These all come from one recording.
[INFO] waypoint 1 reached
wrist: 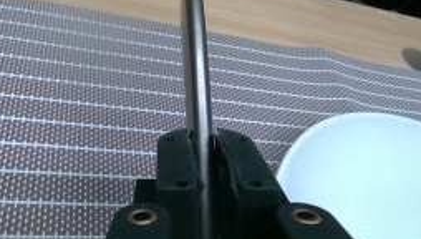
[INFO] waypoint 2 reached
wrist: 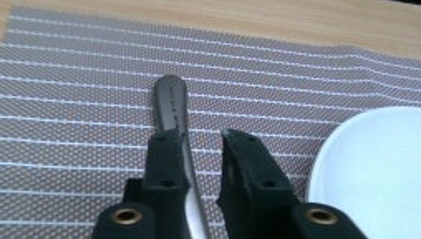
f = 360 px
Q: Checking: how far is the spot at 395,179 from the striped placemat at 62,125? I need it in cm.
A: Around 16.5 cm, point to point.
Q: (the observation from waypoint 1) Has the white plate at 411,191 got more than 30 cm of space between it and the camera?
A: no
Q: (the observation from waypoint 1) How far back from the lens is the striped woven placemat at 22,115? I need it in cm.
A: Depth: 14.0 cm.
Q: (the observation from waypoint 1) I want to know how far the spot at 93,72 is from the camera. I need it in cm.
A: The spot at 93,72 sits about 17.3 cm away.
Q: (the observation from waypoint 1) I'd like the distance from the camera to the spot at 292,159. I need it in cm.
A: The camera is 15.6 cm from the spot at 292,159.
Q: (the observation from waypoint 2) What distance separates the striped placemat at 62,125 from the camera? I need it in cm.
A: Approximately 15.7 cm.
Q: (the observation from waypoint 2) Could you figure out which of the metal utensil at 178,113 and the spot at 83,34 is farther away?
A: The spot at 83,34 lies farther out.
